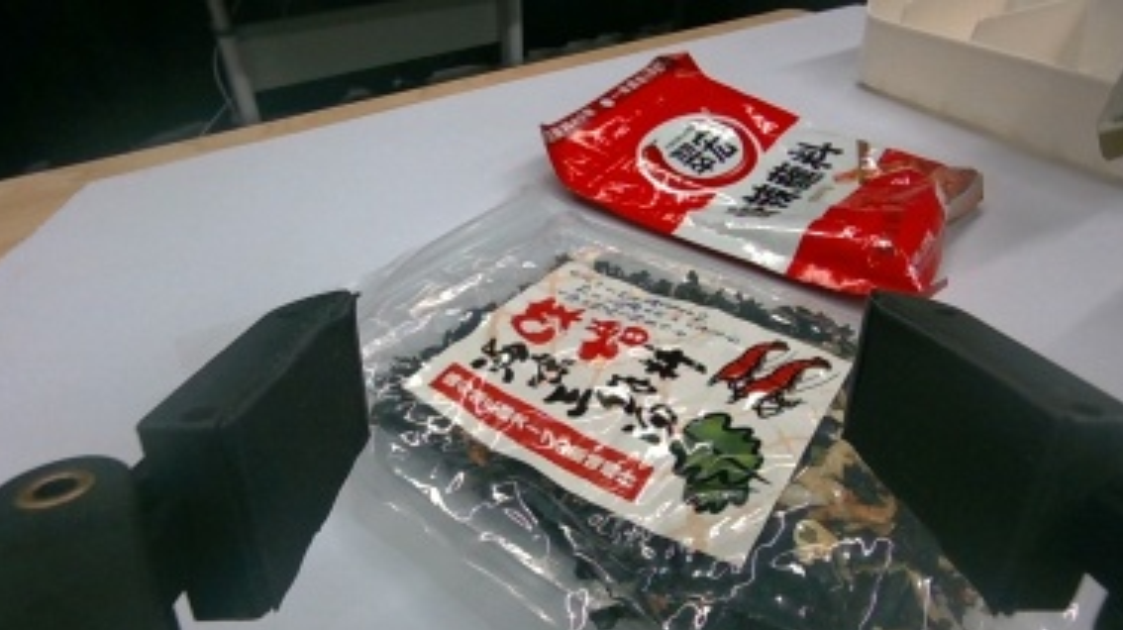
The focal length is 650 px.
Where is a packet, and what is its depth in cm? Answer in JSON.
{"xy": [827, 206], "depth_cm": 31.8}
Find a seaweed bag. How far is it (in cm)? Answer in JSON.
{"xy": [604, 375], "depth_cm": 21.6}
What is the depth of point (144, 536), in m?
0.058
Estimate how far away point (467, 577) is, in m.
0.177
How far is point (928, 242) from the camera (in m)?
0.285
